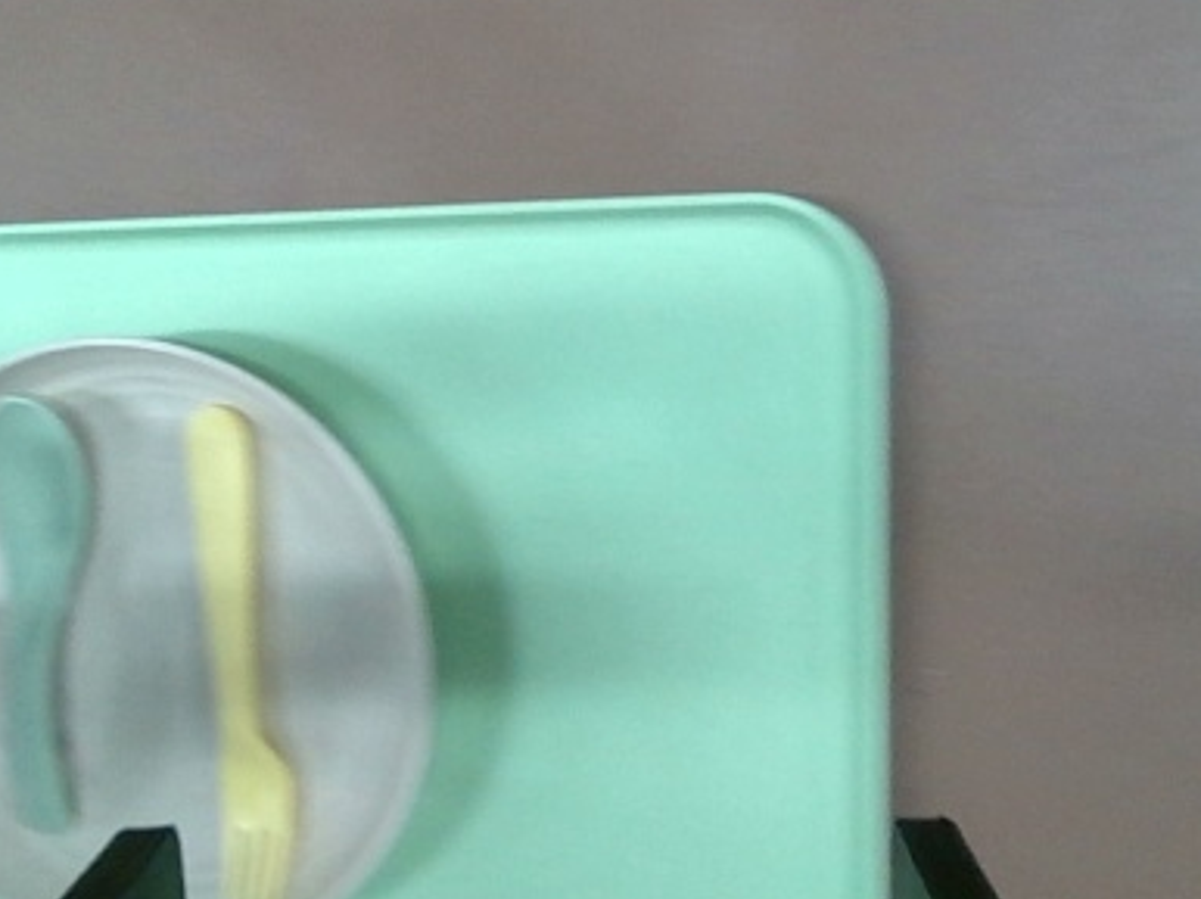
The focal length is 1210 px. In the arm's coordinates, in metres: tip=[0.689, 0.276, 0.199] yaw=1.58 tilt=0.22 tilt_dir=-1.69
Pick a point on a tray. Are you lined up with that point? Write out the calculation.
Tray: at (645, 589)
Going straight down, the gripper lands at: (723, 551)
Gap right in the picture ≈ -0.024 m
Gap up in the picture ≈ -0.013 m
Picture right, in the arm's axes = (cos(yaw), sin(yaw)) = (cos(1.58), sin(1.58)) = (-0.009, 1.000)
Picture up, in the arm's axes = (-sin(yaw), cos(yaw)) = (-1.000, -0.009)
Move = gap right · picture right + gap up · picture up = -0.024 · (-0.009, 1.000) + (-0.013) · (-1.000, -0.009) = (0.013, -0.024) m
Target = tip + move = (0.689, 0.276) + (0.013, -0.024) = (0.702, 0.252) m
Distance to move = √(0.013² + (-0.024)²) = 0.027 m
Lined up (within 0.02 m)? 0.027 ≥ 0.02, so no
